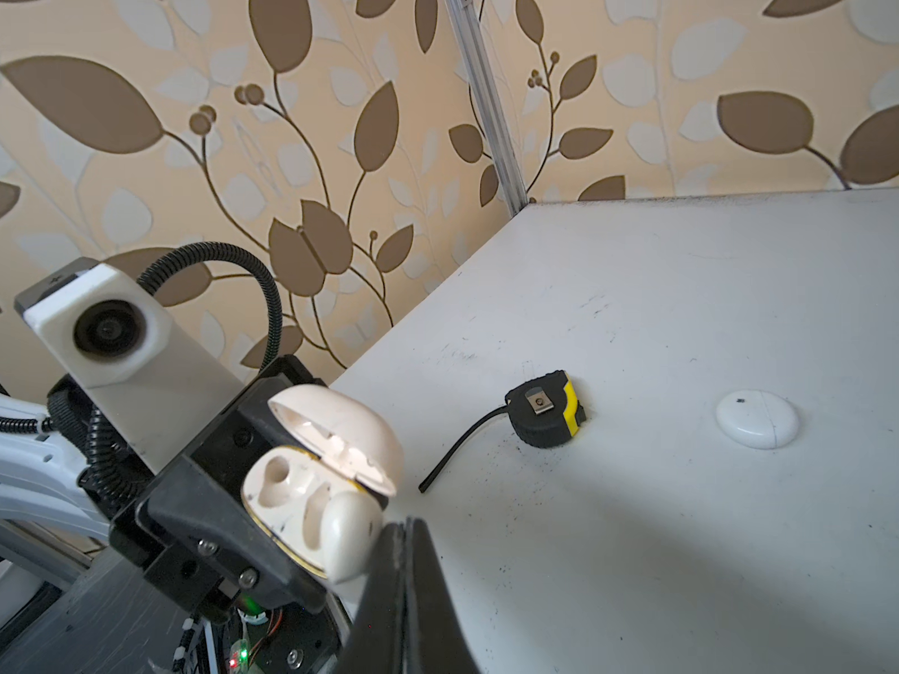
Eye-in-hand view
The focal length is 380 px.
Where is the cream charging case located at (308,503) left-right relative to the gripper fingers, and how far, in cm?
2.7 centimetres left

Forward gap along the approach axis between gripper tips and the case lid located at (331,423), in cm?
2.8 centimetres

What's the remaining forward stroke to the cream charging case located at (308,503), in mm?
17 millimetres

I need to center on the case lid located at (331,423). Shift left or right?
Left

